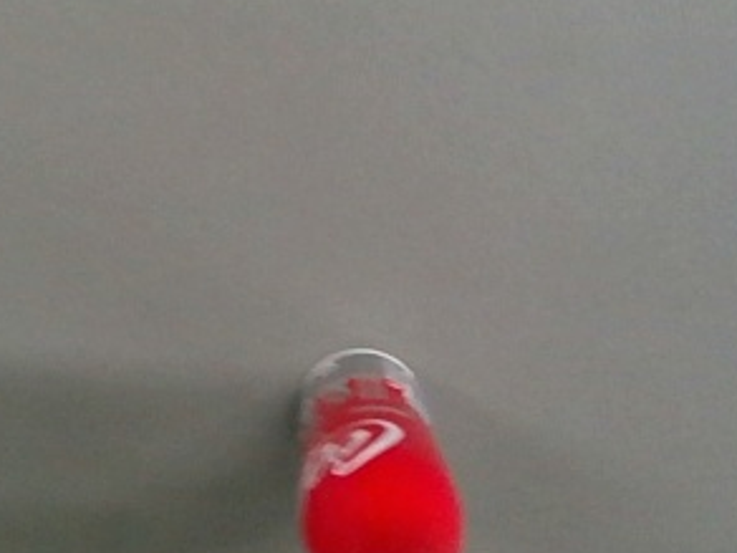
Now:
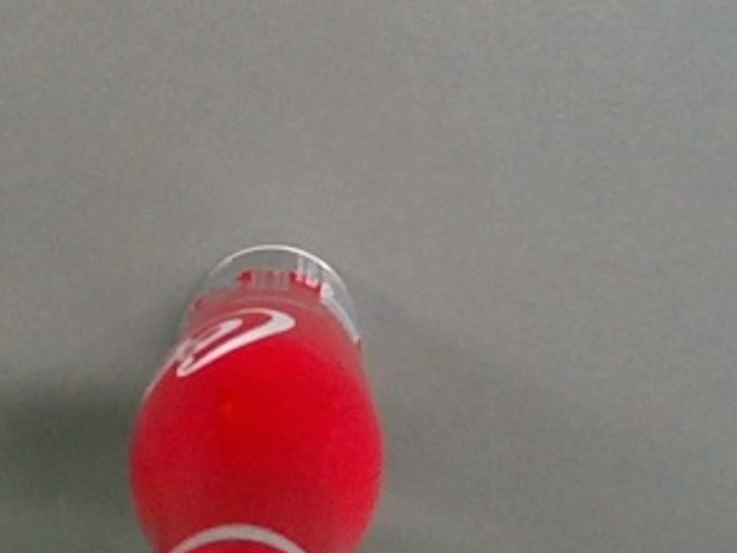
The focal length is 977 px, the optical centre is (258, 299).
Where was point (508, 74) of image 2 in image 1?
[529, 222]
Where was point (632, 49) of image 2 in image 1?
[619, 203]
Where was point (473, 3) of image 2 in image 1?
[503, 173]
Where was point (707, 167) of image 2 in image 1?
[676, 286]
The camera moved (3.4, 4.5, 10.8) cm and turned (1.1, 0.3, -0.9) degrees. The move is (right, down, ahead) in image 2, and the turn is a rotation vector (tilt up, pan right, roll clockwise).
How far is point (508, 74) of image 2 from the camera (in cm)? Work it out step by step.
Same point in image 1: (529, 222)
Lens distortion: small
With the camera's turn undone = (529, 222) rotated by (-1.1, -0.3, 0.9) degrees = (524, 245)
Disparity in y = 245 - 74 = 171 px
Pixels from centre = 245 - 299 = -54 px
Depth = (focal length * move down - pixels from centre * move ahead) / disparity = (977 * 4.5 - (-54) * 10.8) / 171 = (4396.5 - (-583.2)) / 171 = 4979.7 / 171 = 29.1 cm
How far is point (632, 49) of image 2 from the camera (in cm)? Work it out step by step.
Same point in image 1: (619, 203)
Lens distortion: small
With the camera's turn undone = (619, 203) rotated by (-1.1, -0.3, 0.9) degrees = (614, 228)
Disparity in y = 228 - 49 = 179 px
Pixels from centre = 228 - 299 = -71 px
Depth = (focal length * move down - pixels from centre * move ahead) / disparity = (977 * 4.5 - (-71) * 10.8) / 179 = (4396.5 - (-766.8)) / 179 = 5163.3 / 179 = 28.8 cm
